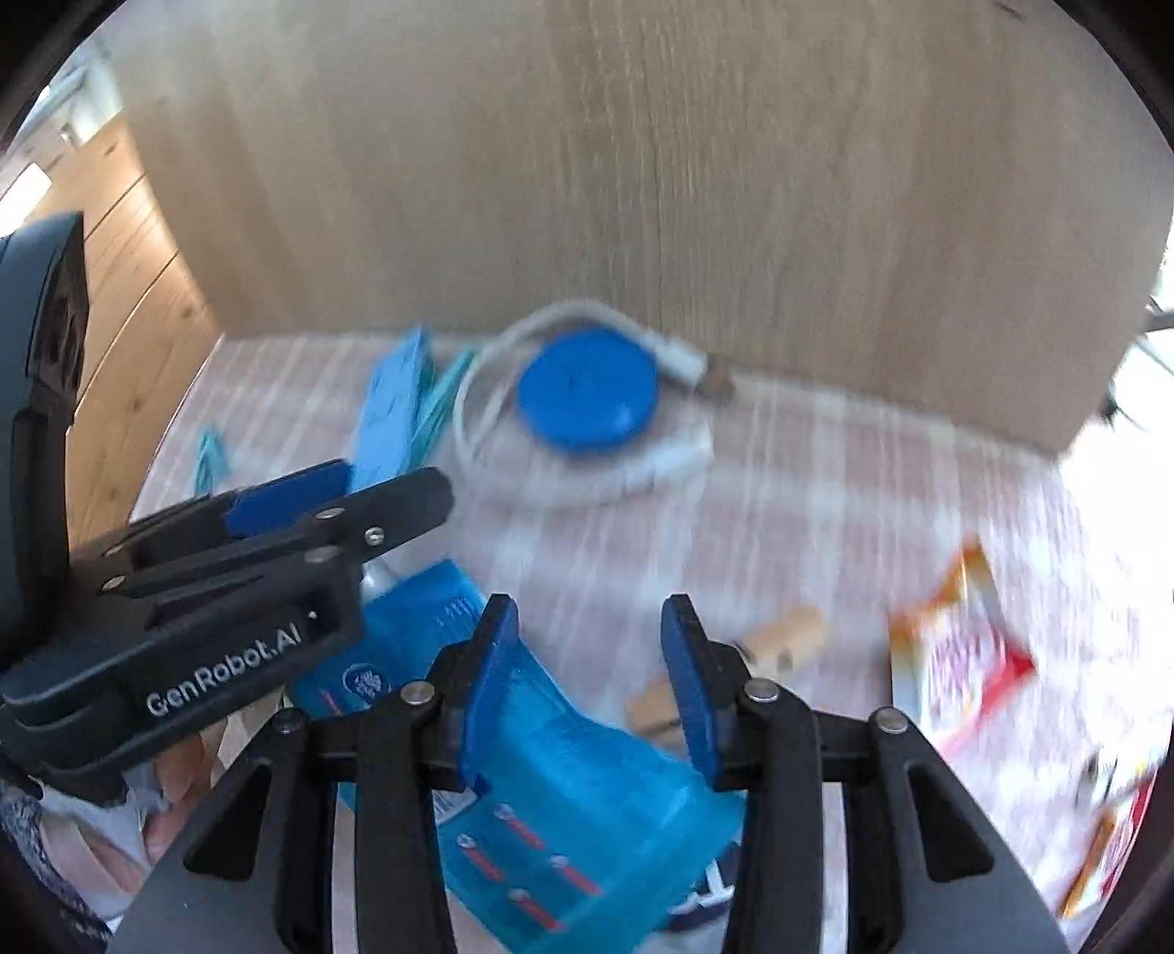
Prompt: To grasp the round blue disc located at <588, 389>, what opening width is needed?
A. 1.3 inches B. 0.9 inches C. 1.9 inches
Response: C.

